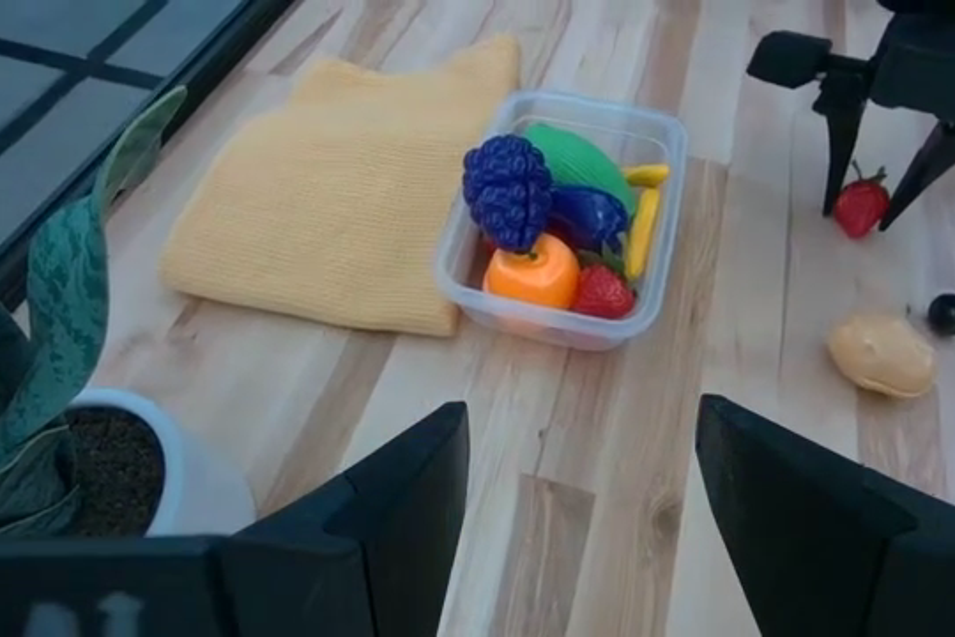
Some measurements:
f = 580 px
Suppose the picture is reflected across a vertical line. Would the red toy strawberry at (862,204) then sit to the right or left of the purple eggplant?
left
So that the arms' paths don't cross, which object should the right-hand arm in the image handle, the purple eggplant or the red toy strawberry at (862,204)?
the red toy strawberry
